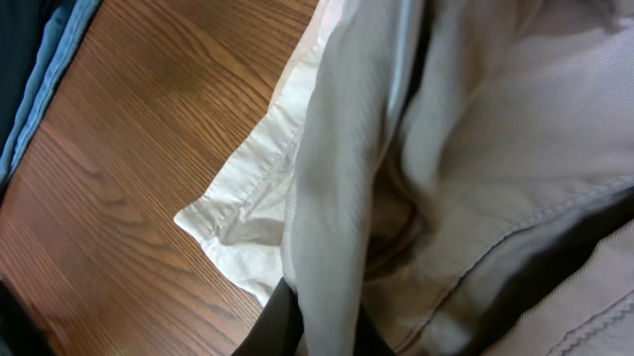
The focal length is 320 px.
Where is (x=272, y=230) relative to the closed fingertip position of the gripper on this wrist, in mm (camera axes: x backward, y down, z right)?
(-131, 3, -29)

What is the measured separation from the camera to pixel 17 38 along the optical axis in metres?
0.288

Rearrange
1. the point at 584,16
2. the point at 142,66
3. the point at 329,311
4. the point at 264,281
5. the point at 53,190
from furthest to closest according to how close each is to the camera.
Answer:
the point at 53,190
the point at 142,66
the point at 264,281
the point at 584,16
the point at 329,311

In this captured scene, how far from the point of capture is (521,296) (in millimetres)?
177

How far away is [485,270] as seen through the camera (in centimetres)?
17.8

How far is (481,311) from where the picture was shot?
180 mm

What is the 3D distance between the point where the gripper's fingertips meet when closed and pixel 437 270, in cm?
11.1

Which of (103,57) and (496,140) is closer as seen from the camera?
(496,140)

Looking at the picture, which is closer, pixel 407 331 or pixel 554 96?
pixel 554 96

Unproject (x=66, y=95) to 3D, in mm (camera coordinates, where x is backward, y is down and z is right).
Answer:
(-304, -78, -236)

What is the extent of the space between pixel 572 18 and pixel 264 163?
18.8 cm

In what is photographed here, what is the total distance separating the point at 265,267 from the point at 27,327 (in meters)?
0.320

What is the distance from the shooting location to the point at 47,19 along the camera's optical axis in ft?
0.939

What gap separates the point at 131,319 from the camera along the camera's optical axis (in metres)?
0.293

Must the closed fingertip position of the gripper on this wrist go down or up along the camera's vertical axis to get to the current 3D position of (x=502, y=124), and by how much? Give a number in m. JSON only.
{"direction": "up", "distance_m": 0.062}

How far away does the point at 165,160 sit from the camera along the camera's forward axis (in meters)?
0.265

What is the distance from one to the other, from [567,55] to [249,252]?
8.63 inches

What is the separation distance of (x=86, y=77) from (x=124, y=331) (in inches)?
9.39

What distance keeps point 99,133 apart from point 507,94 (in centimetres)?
32.2

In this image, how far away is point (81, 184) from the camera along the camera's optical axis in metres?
0.305

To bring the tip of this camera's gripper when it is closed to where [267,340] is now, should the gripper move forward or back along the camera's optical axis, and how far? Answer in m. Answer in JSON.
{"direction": "back", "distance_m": 0.036}

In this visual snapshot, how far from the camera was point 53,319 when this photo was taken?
1.099ft

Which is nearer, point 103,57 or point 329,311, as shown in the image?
point 329,311

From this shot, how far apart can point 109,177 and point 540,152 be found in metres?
0.329

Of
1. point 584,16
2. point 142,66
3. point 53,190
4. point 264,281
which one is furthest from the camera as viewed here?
point 53,190

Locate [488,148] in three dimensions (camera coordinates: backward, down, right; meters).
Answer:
(-0.169, -0.015, 0.092)

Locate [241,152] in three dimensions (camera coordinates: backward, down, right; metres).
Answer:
(-0.232, -0.017, -0.053)
